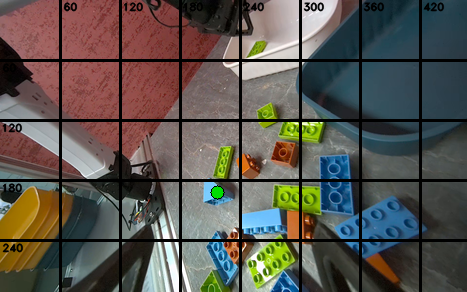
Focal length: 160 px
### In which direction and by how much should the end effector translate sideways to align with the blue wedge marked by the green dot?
Left by 0.8 in.

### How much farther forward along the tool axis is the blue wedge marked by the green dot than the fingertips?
6.3 in.

